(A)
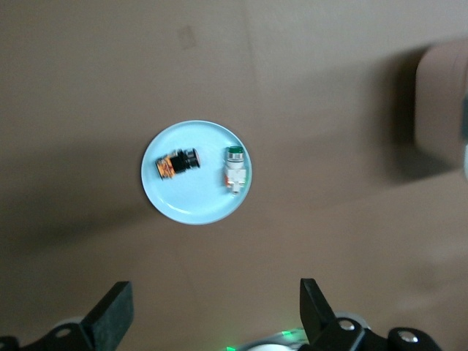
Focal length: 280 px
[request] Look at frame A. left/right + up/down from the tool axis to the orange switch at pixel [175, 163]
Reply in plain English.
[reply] 3.5 in to the left and 2.4 in up to line up with the orange switch at pixel [175, 163].
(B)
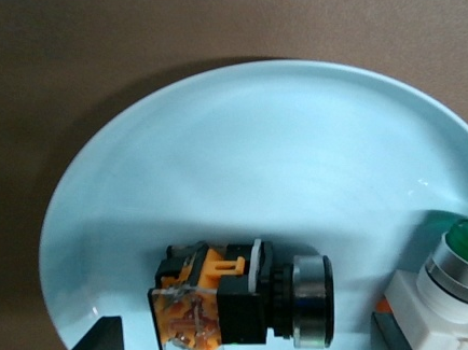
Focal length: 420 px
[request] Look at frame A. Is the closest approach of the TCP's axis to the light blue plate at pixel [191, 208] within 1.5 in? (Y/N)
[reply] N
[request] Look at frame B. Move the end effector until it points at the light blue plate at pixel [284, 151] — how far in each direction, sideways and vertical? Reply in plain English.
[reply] Adjust 0.5 in to the right and 2.7 in up.
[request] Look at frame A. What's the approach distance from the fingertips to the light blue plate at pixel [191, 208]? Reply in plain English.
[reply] That'd be 13.8 in.
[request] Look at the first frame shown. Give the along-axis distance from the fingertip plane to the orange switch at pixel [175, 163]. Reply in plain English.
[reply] Around 12.2 in to go.
